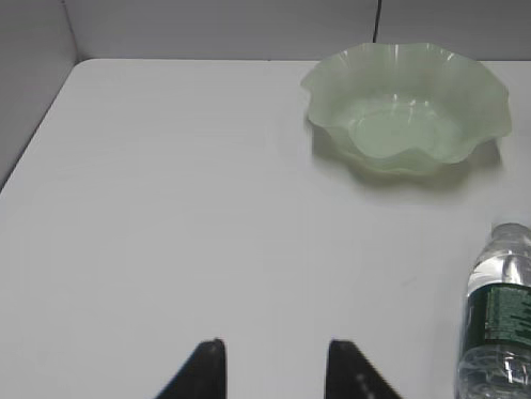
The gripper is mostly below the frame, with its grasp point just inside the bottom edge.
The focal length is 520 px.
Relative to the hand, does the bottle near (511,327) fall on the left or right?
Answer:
right
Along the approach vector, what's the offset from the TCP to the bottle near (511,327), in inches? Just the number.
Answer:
8.1
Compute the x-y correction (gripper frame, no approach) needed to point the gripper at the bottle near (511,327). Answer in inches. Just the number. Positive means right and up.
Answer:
(6.3, -4.1)
